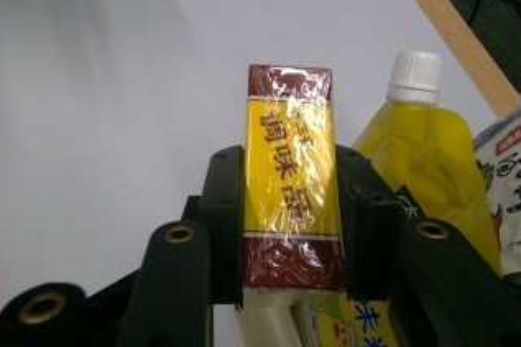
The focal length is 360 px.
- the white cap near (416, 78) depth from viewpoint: 5.7 inches.
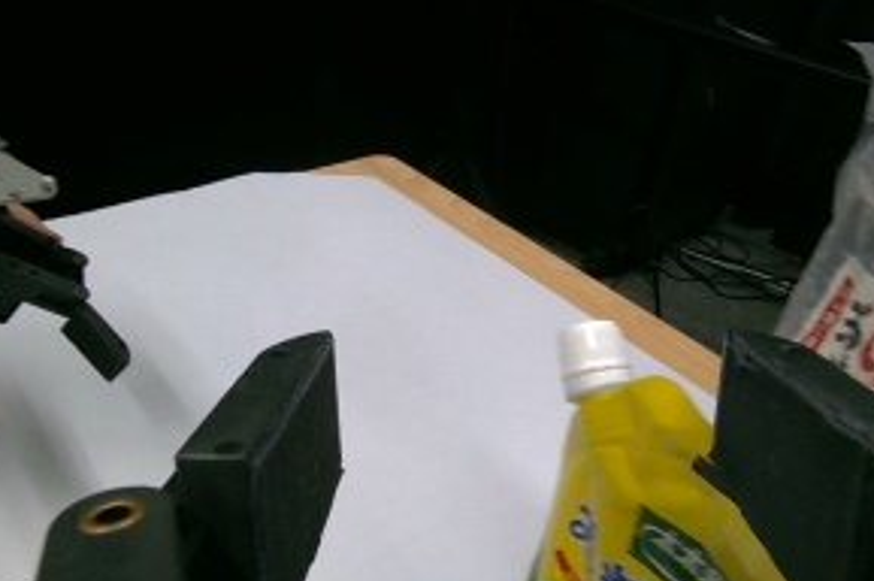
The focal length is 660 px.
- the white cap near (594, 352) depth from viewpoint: 7.6 inches.
